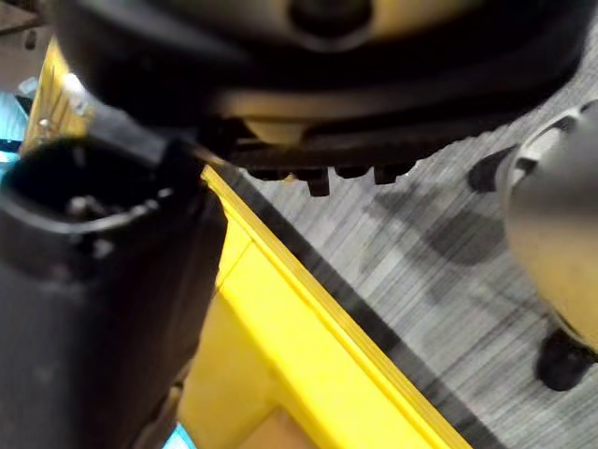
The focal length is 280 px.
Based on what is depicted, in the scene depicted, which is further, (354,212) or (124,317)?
(354,212)

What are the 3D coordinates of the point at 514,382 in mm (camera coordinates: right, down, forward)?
(419, 305, 568)

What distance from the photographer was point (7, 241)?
37 millimetres

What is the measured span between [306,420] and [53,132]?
0.99 metres

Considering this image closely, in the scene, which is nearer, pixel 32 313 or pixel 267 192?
pixel 32 313

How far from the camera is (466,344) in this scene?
1.976 feet

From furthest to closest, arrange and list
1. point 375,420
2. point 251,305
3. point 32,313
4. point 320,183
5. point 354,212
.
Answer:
point 354,212 > point 251,305 > point 375,420 > point 320,183 > point 32,313

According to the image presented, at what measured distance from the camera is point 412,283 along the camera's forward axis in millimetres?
642

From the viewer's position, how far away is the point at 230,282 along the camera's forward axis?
1.917 ft

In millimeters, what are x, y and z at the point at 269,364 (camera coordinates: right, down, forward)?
(-70, 263, 555)

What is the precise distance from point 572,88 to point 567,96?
0.01m

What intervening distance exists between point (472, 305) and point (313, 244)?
0.38 m

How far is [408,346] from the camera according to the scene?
2.161 feet

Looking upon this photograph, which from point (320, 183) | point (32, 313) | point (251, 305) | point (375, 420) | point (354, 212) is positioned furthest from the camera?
point (354, 212)

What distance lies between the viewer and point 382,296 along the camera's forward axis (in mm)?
677

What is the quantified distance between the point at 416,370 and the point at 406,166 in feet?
2.26

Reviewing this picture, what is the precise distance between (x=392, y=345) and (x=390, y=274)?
0.17 meters

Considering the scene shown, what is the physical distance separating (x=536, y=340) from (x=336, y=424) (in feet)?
1.35

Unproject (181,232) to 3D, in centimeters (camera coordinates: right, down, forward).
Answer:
(-2.0, 0.0, 4.6)

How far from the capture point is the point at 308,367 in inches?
20.49

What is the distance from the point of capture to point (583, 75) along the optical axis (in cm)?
46.5

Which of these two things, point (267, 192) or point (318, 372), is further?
point (267, 192)

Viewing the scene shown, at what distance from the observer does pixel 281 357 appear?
0.54 m
